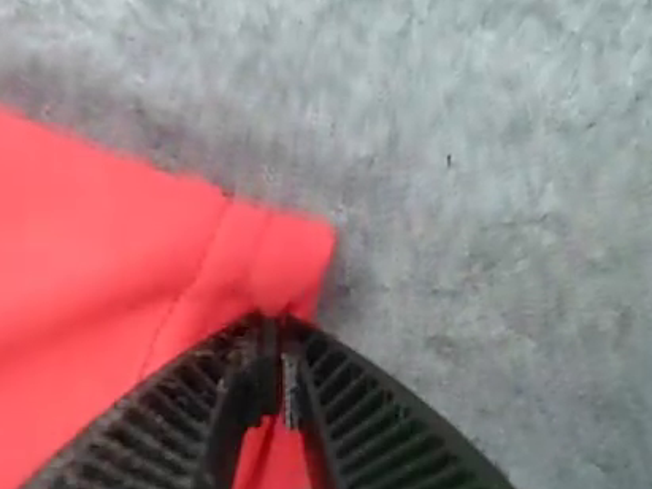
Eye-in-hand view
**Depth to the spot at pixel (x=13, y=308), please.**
13.1 cm.

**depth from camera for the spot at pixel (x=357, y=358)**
11.7 cm.

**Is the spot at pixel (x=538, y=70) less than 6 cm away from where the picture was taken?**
No.

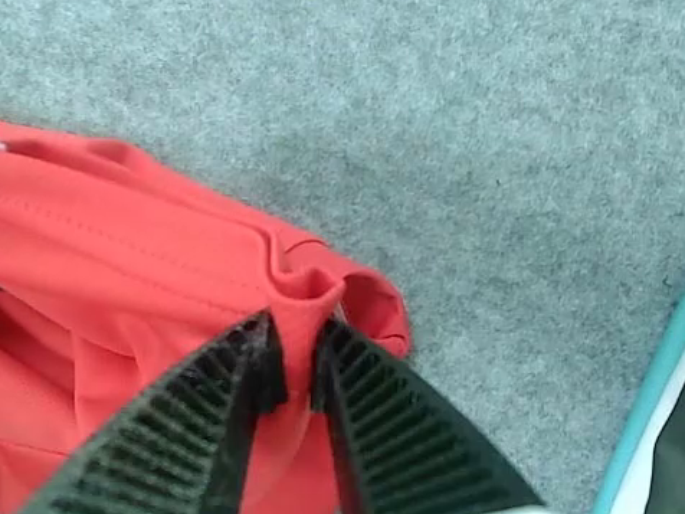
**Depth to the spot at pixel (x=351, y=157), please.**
23.0 cm.

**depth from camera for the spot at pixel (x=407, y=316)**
23.2 cm.

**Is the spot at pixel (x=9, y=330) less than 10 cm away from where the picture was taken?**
No.

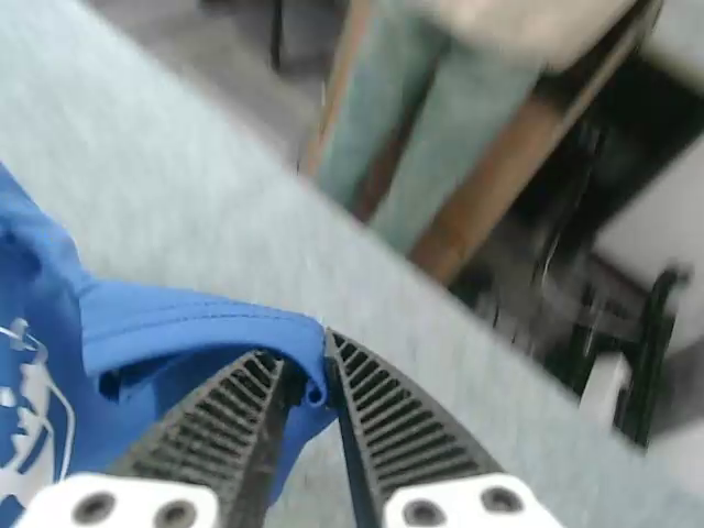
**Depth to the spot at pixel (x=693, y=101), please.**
115.7 cm.

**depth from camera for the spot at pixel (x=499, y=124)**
94.5 cm.

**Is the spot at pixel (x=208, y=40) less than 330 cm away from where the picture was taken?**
Yes.

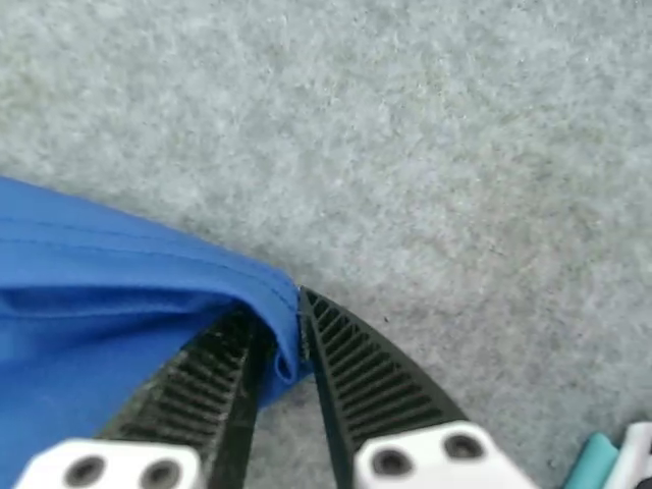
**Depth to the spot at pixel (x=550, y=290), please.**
14.3 cm.

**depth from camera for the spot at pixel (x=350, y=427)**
8.4 cm.

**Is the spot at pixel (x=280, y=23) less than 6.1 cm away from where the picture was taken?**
No.

